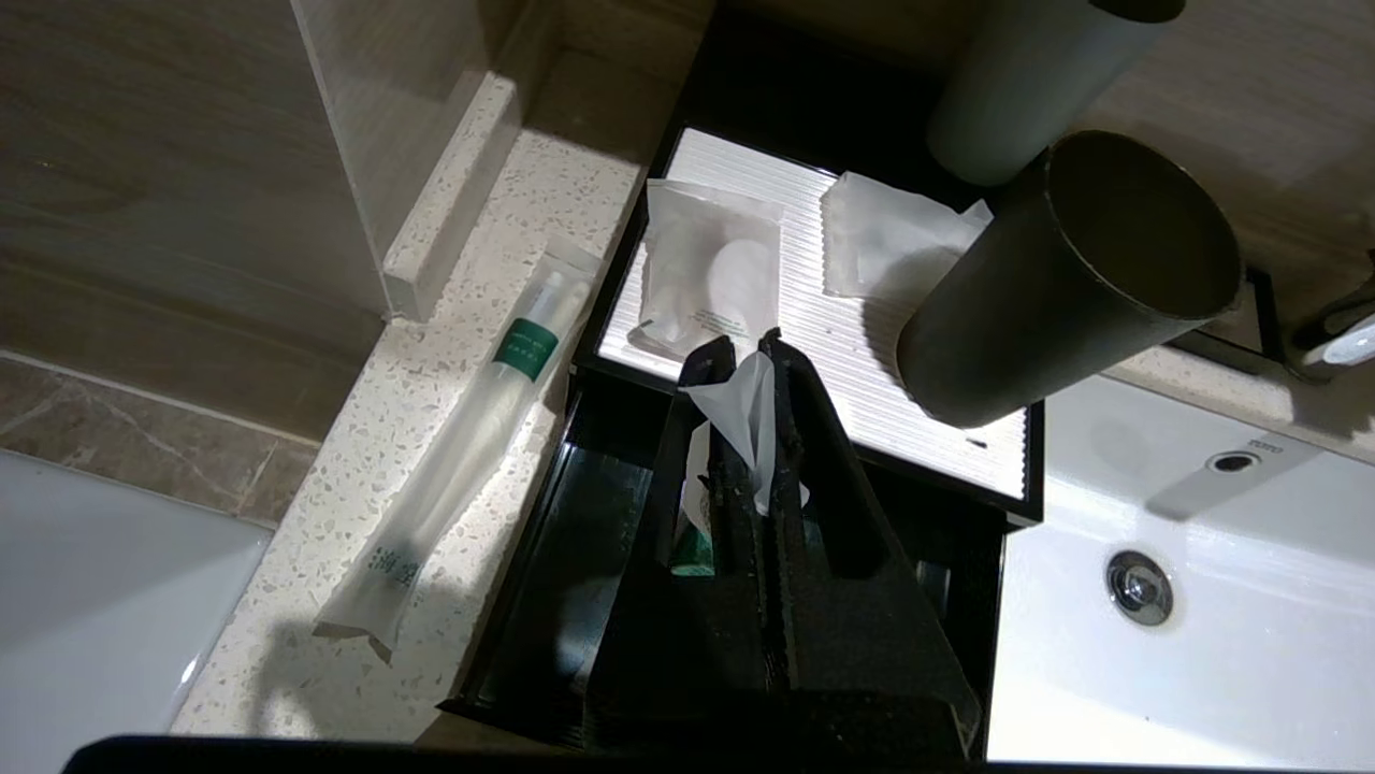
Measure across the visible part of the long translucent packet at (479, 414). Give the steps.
Physical size ≈ 21.7 cm
Endpoints: (354, 635), (575, 246)
Apparent size = √((575 − 354)² + (635 − 246)²) = 447 px
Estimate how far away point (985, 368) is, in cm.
27.3
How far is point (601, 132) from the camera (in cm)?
43.9
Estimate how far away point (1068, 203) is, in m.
0.256
